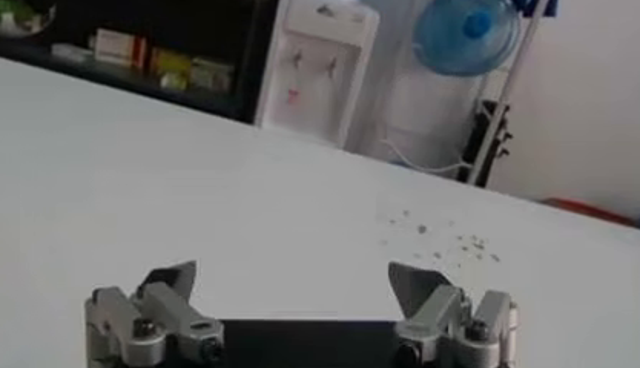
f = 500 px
For my depth test, please say which of point (235, 94) and point (293, 95) is the farther object. Answer: point (235, 94)
What's the length of the vector from point (419, 181) to point (122, 275)? Answer: ~0.38m
How far off is point (570, 5) from whoever took this picture? Answer: ~1.74m
Kindly provide the distance between point (261, 147) and point (570, 5). Answer: ~1.58m
does point (122, 275) sit closer to the lens than point (261, 147) does
(Y/N) Answer: Y
i need the depth for point (419, 181) Answer: ~0.61m
